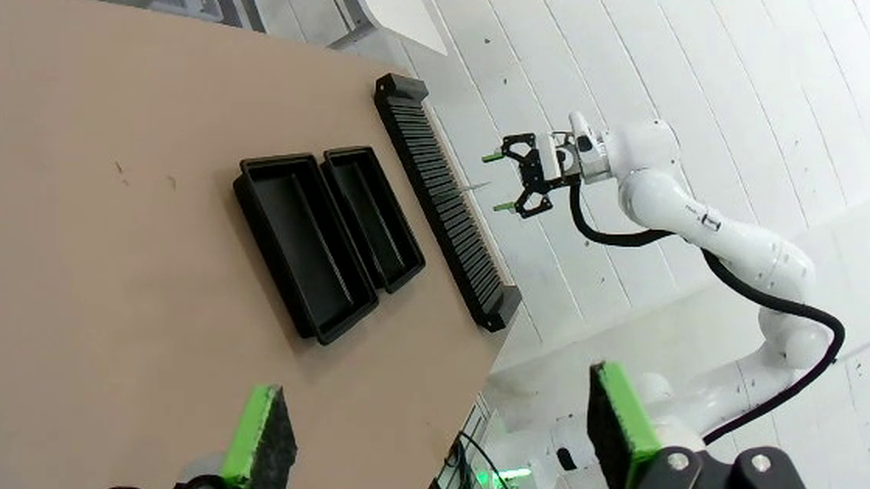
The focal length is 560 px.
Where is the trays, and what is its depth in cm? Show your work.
Position in the image: (303, 244)
Endpoints: (267, 158), (345, 331)
Apparent size = √((345 - 267)² + (331 - 158)²) = 190 px
Physical size ≈ 19.2 cm
Distance = focal length · physical size / apparent size = 560 · 19.2 / 190 = 56.6 cm
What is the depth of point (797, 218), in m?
1.828
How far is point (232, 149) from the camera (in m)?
0.537
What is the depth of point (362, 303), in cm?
61.6
